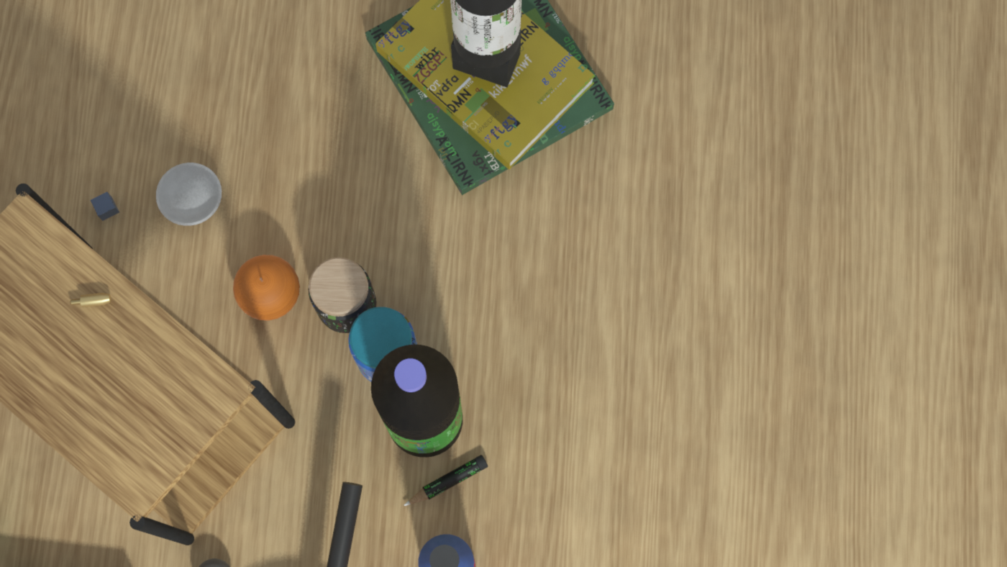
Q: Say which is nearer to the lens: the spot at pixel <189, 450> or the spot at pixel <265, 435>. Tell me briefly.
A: The closer one is the spot at pixel <189, 450>.
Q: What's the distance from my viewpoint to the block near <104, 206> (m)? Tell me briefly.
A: I'd say 1.81 m.
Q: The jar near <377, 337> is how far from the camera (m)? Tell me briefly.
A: Its depth is about 1.68 m.
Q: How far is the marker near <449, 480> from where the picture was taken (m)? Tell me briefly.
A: Roughly 1.74 m.
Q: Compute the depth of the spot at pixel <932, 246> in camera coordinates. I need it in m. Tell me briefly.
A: It's about 1.83 m away.
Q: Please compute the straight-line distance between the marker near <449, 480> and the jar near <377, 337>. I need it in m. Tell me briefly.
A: Best guess: 0.19 m.
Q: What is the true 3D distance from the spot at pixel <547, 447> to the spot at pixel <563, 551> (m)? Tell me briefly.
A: Roughly 0.12 m in a straight line.
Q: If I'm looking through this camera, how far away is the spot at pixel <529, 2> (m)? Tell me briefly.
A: The spot at pixel <529, 2> sits about 1.87 m away.
